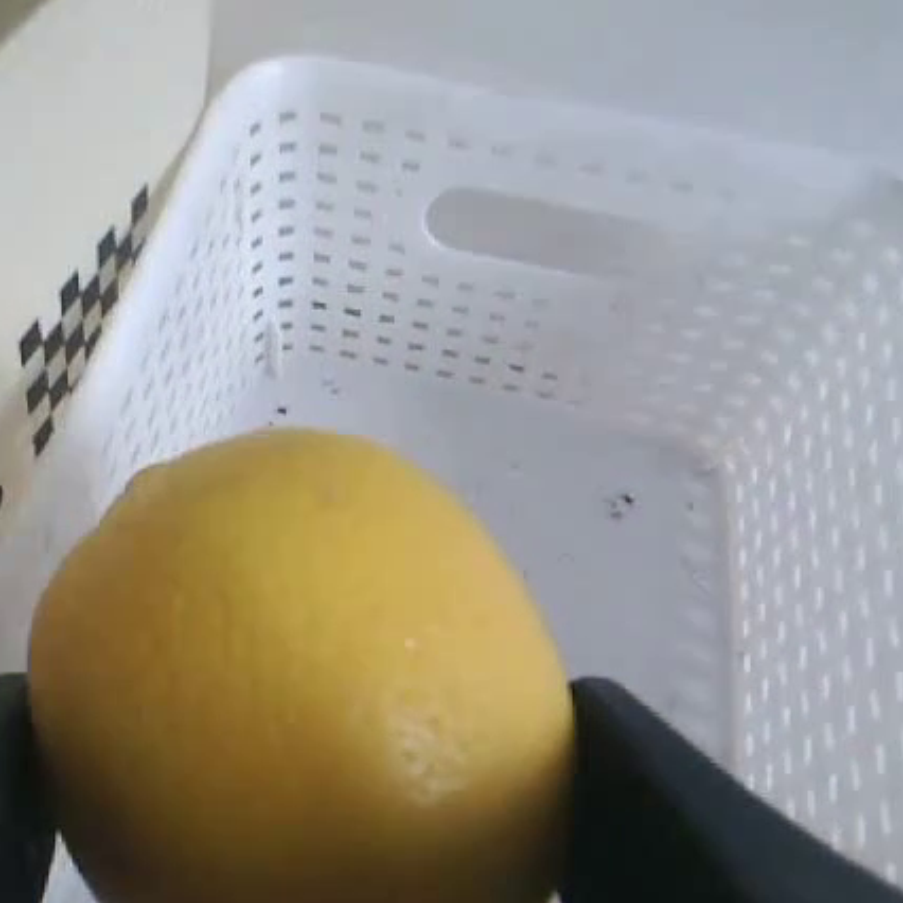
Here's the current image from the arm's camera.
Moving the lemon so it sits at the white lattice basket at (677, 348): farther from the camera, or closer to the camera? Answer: farther
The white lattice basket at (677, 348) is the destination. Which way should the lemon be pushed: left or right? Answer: right
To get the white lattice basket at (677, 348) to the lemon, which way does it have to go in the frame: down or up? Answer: down
